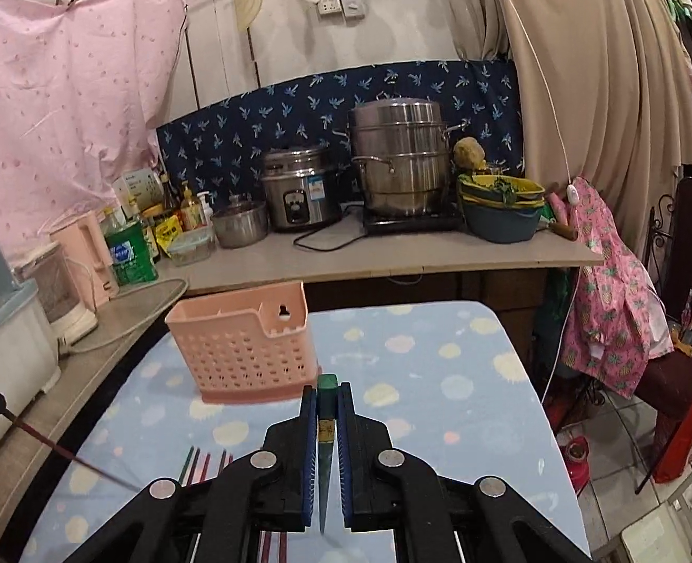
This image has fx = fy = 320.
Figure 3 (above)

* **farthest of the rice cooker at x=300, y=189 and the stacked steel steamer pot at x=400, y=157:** rice cooker
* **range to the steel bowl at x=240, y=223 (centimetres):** 94.9
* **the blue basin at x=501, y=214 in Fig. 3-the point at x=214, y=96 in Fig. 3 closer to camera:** blue basin at x=501, y=214 in Fig. 3
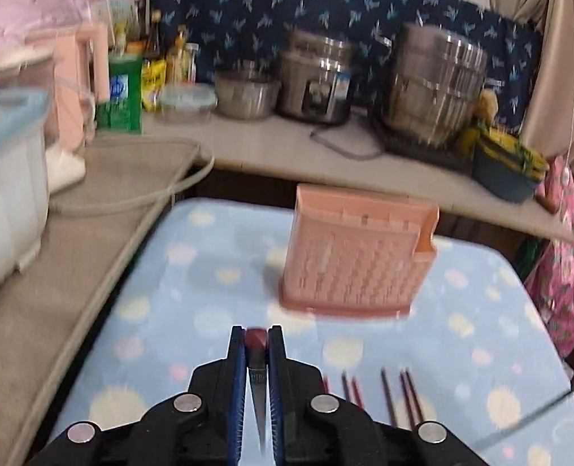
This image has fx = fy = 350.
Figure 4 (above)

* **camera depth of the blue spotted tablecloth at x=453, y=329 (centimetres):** 44.7
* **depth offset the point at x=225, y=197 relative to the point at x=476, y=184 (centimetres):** -13.0
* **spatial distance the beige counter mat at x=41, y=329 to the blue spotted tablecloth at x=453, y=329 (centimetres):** 51.3
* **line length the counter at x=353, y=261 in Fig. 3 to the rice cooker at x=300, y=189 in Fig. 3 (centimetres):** 33.0
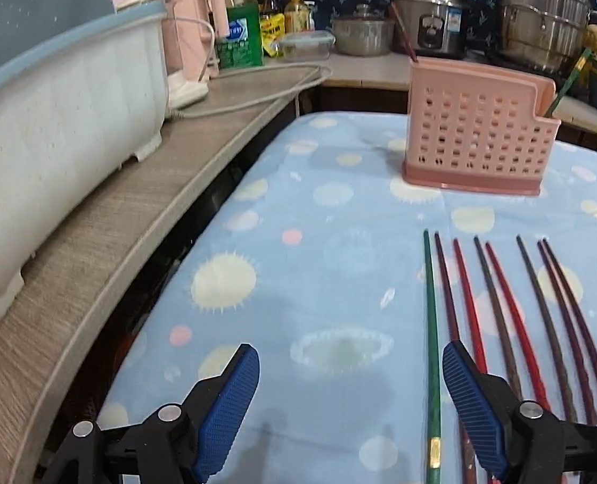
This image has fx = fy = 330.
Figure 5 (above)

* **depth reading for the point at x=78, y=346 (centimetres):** 18.4
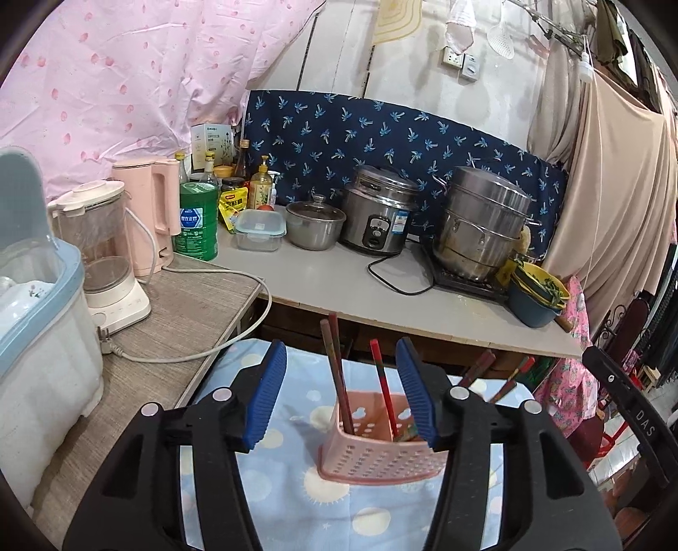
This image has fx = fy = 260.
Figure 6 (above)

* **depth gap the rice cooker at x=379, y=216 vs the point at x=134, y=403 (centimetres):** 53.3
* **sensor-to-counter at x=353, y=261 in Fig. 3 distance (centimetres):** 75.7
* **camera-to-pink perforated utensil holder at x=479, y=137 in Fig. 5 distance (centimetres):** 30.7
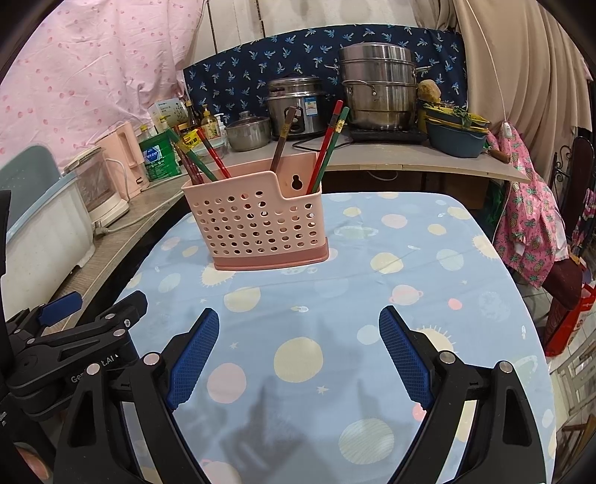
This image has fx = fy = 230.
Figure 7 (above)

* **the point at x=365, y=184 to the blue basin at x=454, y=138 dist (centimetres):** 34.0
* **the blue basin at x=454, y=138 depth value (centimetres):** 52.6
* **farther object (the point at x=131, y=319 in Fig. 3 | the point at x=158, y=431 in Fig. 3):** point at x=131, y=319 in Fig. 3
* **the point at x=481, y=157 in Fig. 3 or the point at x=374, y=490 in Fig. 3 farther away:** point at x=481, y=157 in Fig. 3
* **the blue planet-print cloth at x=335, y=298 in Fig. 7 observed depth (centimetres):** 27.8
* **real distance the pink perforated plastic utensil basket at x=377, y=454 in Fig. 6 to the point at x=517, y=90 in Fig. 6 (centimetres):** 142.2
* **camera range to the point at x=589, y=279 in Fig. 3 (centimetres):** 72.7
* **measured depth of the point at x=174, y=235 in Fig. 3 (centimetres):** 103.4
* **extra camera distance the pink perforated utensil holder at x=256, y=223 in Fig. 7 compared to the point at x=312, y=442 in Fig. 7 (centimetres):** 14.6
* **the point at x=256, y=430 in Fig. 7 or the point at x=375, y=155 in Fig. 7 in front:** point at x=256, y=430 in Fig. 7
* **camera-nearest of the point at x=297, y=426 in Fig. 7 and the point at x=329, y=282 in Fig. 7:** point at x=297, y=426 in Fig. 7
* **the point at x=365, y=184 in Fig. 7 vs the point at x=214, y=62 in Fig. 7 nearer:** point at x=365, y=184 in Fig. 7
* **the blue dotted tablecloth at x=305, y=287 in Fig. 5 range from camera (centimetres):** 27.5
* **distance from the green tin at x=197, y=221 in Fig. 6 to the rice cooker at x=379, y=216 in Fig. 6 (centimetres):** 50.8
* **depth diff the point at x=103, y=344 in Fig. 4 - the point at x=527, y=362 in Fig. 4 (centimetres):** -6.9
